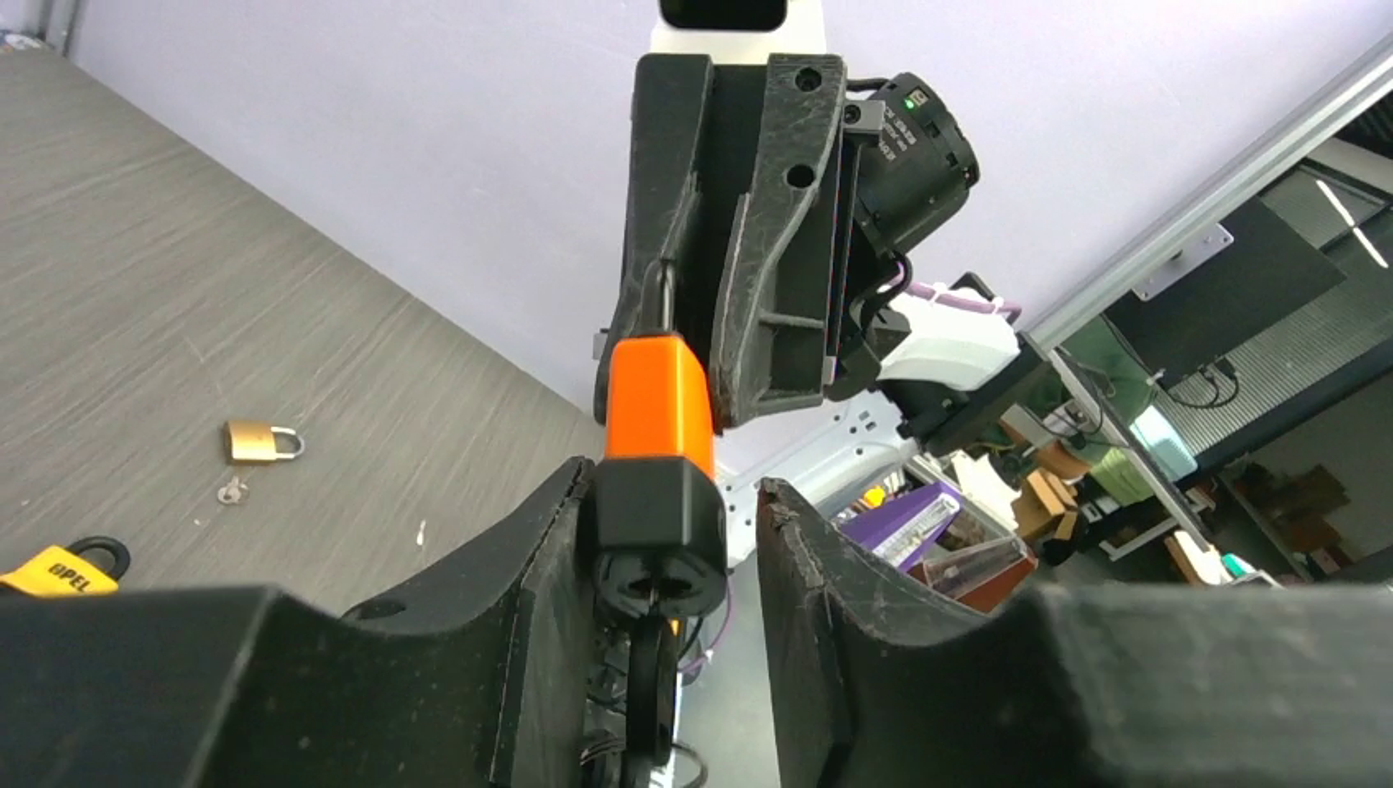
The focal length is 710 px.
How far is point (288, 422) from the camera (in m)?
0.603
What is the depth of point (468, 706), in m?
0.062
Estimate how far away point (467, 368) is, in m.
0.793
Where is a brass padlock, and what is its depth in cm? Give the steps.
Position in the image: (253, 450)
Opposite edges: (229, 442), (303, 442)
Size in pixels = 303 - 229 = 74 px
Physical size ≈ 5.6 cm
Depth = focal length · physical size / size in pixels = 710 · 5.6 / 74 = 53.7 cm
